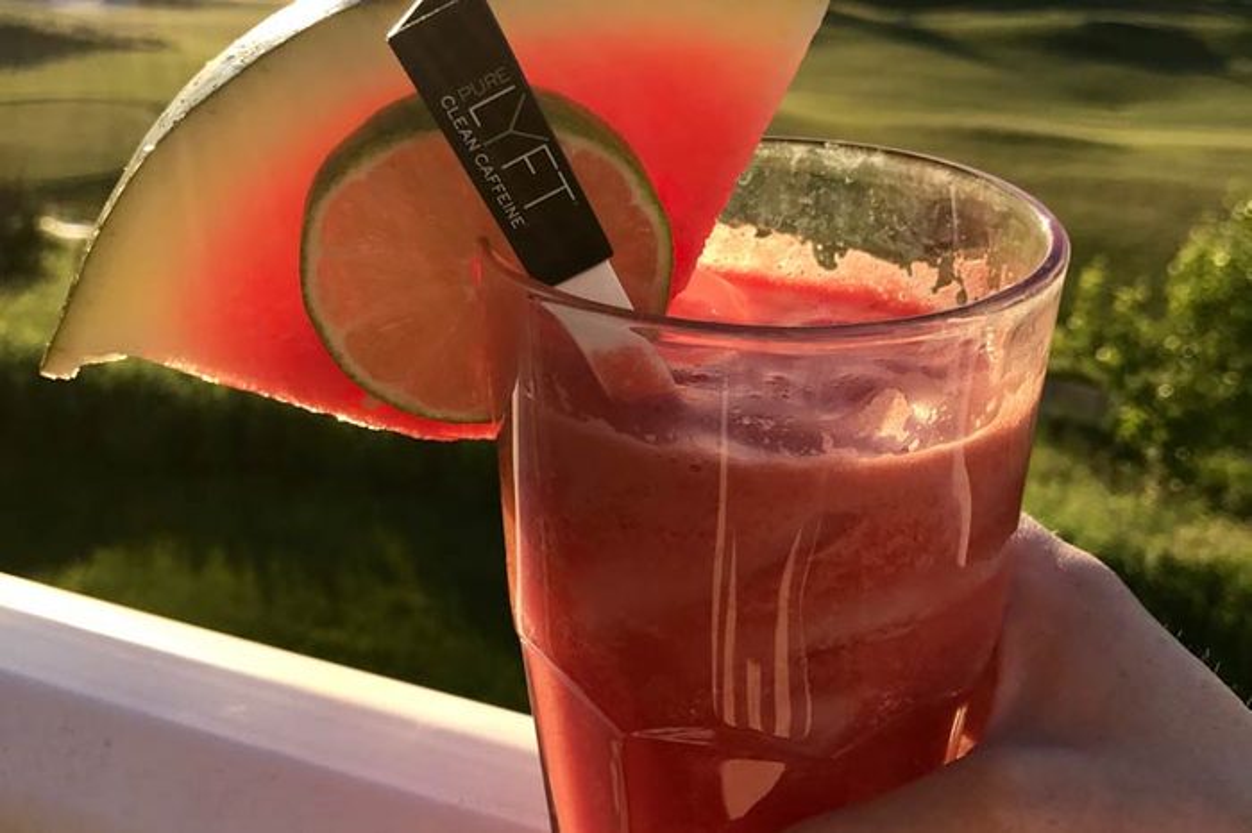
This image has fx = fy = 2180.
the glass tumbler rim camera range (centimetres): 29.8
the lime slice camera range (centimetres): 33.5
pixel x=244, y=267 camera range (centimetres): 34.1
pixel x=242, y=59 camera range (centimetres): 32.0
